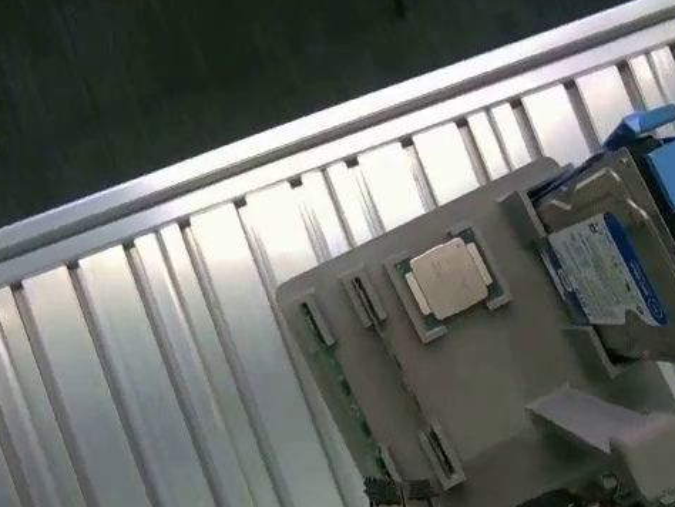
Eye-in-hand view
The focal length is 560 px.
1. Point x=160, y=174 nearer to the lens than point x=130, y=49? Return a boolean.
true
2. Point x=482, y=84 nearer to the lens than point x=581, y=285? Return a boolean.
false
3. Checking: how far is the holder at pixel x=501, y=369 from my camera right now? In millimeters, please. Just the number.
357
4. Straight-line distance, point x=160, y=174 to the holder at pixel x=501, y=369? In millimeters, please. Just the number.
261
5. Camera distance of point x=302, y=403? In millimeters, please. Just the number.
366
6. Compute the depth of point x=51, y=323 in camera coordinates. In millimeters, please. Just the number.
378
